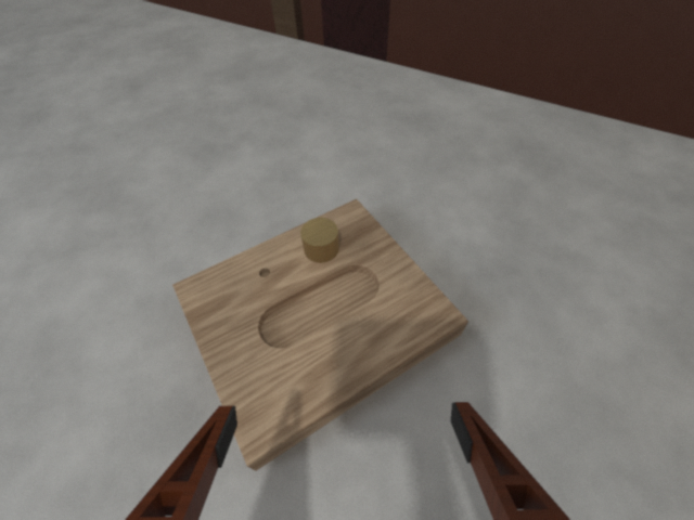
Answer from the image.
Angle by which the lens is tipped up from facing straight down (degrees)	36 deg
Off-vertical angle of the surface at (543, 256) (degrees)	90 deg
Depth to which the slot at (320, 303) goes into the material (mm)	9 millimeters
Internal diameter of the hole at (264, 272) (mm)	8 millimeters
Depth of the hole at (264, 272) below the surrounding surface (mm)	6 millimeters
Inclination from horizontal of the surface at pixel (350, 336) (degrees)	0 deg
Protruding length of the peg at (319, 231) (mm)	19 millimeters
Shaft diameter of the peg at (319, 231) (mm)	26 millimeters
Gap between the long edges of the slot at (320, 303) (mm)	32 millimeters
